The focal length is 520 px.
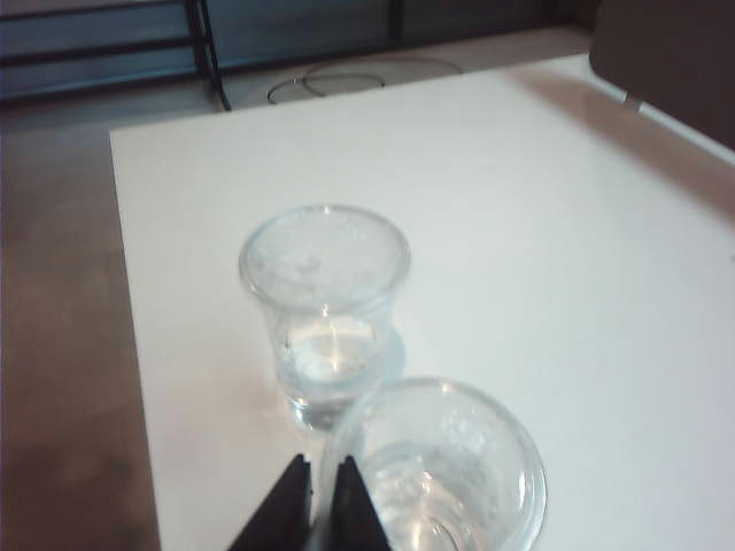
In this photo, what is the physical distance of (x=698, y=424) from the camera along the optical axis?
1.248ft

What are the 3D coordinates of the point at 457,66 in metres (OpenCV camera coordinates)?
(0.427, -1.064, 2.680)

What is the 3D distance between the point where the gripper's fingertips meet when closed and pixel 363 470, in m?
0.145

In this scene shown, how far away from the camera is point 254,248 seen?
294 mm

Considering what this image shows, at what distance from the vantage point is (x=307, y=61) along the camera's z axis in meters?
2.690

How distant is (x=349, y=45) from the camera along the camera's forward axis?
8.987 ft

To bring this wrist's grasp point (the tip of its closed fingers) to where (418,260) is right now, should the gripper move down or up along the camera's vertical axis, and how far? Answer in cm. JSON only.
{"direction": "up", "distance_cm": 5.1}

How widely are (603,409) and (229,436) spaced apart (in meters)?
0.273

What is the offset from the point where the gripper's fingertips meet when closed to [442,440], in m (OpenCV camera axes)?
(0.040, 0.038, 0.141)

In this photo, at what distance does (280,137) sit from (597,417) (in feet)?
1.687

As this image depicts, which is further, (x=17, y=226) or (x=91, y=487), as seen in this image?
(x=17, y=226)

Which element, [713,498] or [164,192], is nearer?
[713,498]

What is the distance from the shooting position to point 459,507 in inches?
8.37

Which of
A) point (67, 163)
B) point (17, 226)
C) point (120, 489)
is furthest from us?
point (67, 163)

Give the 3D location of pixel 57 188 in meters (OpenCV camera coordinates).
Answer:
(-1.155, -0.311, 1.918)

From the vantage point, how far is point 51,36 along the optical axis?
2.249 meters

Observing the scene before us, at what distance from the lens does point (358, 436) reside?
241mm

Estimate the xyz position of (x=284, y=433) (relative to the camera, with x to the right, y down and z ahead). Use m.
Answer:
(-0.064, 0.114, 0.372)

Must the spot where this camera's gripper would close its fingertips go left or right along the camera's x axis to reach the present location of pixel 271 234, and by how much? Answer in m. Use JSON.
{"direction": "left", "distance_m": 0.051}

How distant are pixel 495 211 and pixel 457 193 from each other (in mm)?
52

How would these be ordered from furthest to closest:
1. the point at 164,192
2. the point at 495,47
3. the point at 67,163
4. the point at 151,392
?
the point at 495,47
the point at 67,163
the point at 164,192
the point at 151,392

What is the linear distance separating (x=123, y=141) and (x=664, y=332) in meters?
0.657

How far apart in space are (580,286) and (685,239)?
0.147 m

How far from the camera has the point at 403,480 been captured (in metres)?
0.226

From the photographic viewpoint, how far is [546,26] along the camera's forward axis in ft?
10.160

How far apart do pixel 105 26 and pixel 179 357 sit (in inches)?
95.49

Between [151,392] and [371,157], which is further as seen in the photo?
[371,157]
